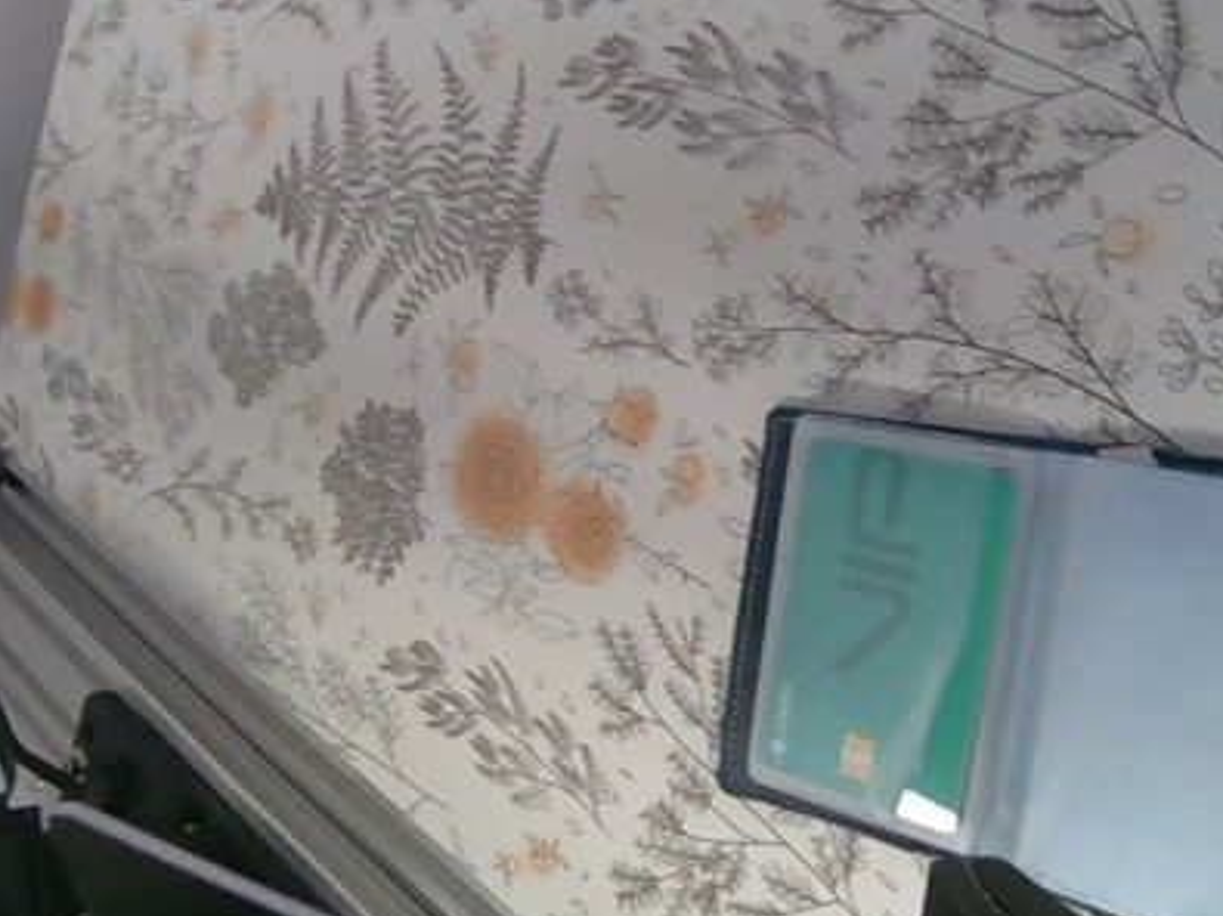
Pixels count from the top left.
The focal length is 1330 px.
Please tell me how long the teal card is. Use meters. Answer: 0.086 m
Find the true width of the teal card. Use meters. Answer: 0.055 m
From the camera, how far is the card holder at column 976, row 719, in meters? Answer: 0.304 m
